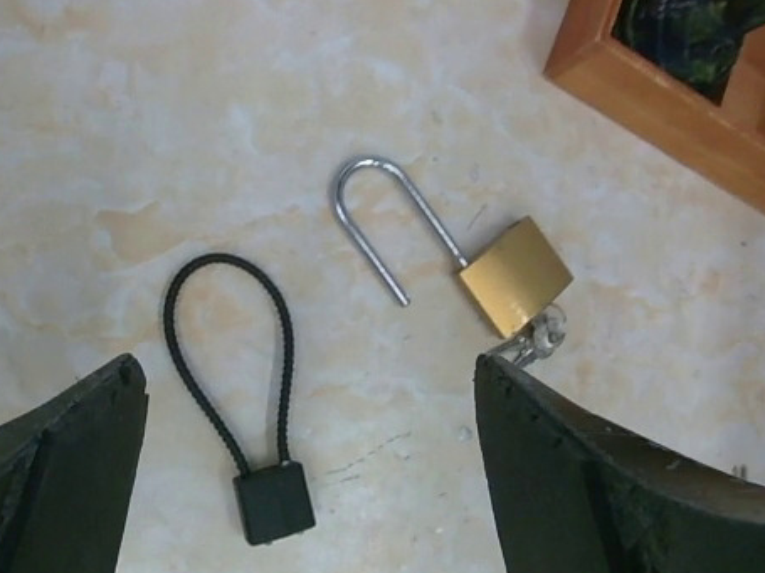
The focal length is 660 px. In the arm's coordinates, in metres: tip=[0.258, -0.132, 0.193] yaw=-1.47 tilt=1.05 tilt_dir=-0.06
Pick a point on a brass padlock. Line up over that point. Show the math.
Brass padlock: pixel (518, 276)
Where the gripper would land: (215, 384)
Gap right in the image ≈ 0.160 m
Gap up in the image ≈ 0.058 m
Image right, in the arm's axes = (cos(yaw), sin(yaw)) = (cos(-1.47), sin(-1.47)) = (0.101, -0.995)
Image up, in the arm's axes = (-sin(yaw), cos(yaw)) = (0.995, 0.101)
Move = gap right · image right + gap up · image up = 0.160 · (0.101, -0.995) + 0.058 · (0.995, 0.101) = (0.074, -0.153) m
Goal = tip + move = (0.258, -0.132) + (0.074, -0.153) = (0.332, -0.285) m
Distance to move = √(0.074² + (-0.153)²) = 0.170 m
Already lined up (within 0.02 m)? 0.170 ≥ 0.02, so no
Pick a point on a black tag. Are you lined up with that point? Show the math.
Black tag: pixel (274, 498)
Where the gripper would land: (215, 384)
Gap right in the image ≈ 0.027 m
Gap up in the image ≈ -0.052 m
Image right, in the arm's axes = (cos(yaw), sin(yaw)) = (cos(-1.47), sin(-1.47)) = (0.101, -0.995)
Image up, in the arm's axes = (-sin(yaw), cos(yaw)) = (0.995, 0.101)
Move = gap right · image right + gap up · image up = 0.027 · (0.101, -0.995) + (-0.052) · (0.995, 0.101) = (-0.049, -0.032) m
Goal = tip + move = (0.258, -0.132) + (-0.049, -0.032) = (0.209, -0.164) m
Distance to move = √((-0.049)² + (-0.032)²) = 0.059 m
Lined up (within 0.02 m)? 0.059 ≥ 0.02, so no
